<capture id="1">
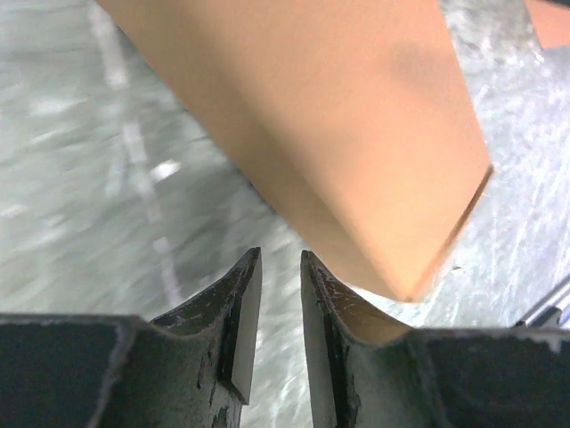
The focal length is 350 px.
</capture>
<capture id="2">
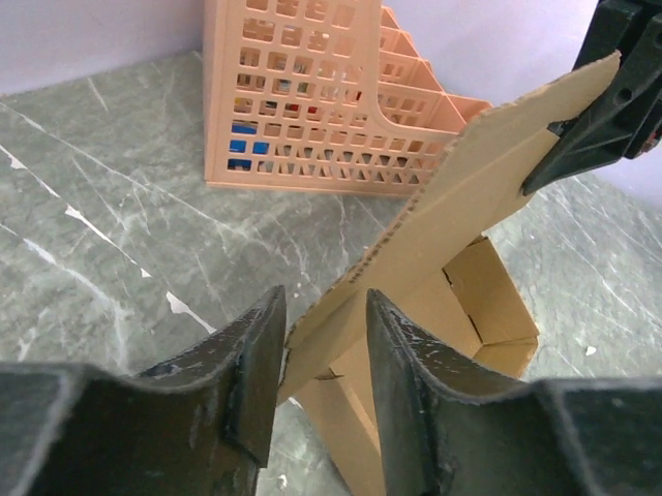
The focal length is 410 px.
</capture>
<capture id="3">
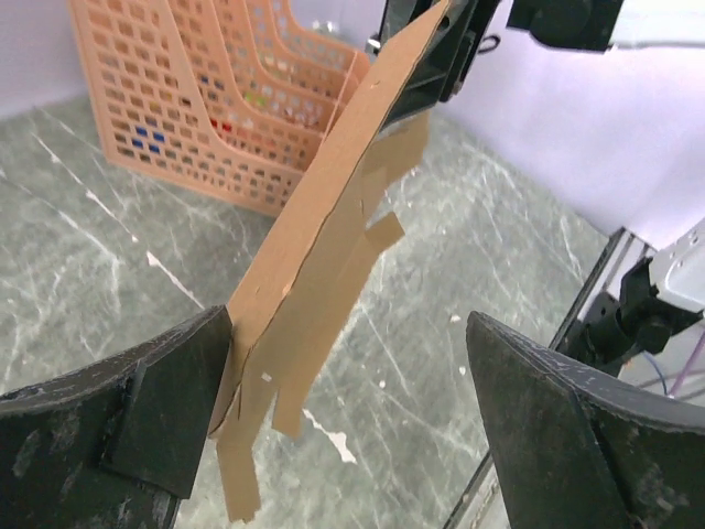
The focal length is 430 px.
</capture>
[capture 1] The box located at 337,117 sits 119 mm from the camera.
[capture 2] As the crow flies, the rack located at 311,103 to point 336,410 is 246 mm.
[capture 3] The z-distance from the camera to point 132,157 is 542 mm.
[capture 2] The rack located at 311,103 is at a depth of 340 mm.
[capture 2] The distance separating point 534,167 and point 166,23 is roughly 474 mm.
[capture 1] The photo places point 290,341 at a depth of 202 mm.
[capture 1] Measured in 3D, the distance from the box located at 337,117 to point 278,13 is 37 mm.
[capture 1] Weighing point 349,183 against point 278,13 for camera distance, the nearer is point 278,13.
